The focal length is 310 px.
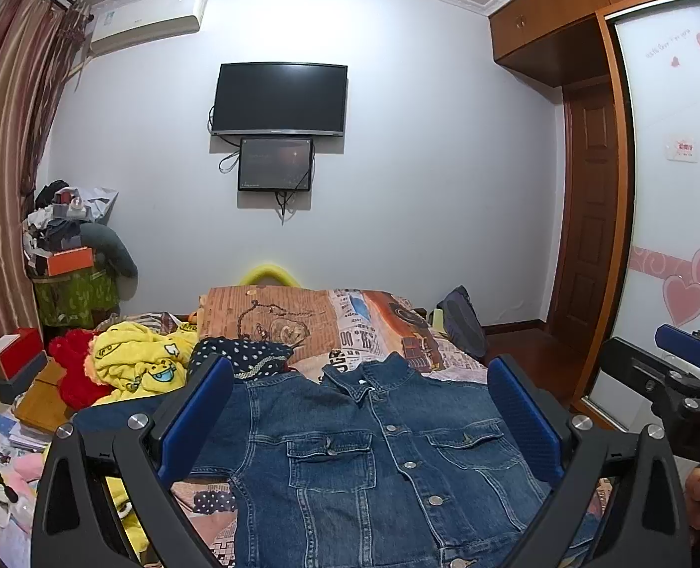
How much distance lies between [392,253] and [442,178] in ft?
1.841

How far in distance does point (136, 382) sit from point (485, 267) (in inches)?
80.33

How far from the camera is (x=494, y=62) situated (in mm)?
1552

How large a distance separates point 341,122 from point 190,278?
1228 millimetres

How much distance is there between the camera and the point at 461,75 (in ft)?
5.093

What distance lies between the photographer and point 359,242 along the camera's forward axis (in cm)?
174.5

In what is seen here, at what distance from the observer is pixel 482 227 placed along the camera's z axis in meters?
1.873

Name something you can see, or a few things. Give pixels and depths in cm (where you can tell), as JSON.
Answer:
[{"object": "dotted navy cloth", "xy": [240, 352], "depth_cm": 59.7}, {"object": "blue denim jacket", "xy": [359, 466], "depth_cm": 35.9}, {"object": "yellow garment", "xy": [135, 361], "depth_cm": 54.6}, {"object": "patterned bedspread", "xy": [398, 328], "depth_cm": 93.7}, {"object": "wardrobe", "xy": [678, 173]}]

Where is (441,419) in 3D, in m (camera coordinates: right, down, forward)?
(0.160, 0.241, 0.483)

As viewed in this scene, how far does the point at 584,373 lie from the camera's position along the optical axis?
1090 mm

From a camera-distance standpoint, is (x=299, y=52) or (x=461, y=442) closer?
(x=461, y=442)

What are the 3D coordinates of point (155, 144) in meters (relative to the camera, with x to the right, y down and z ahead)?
(-1.134, -0.790, 1.355)

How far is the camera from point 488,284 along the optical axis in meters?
2.008

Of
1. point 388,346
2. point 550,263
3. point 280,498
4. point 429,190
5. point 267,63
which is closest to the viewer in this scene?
point 280,498

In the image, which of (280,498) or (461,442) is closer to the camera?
(280,498)

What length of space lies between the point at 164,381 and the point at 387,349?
572mm

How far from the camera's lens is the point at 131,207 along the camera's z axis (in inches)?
56.00

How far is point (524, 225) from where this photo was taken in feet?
6.370
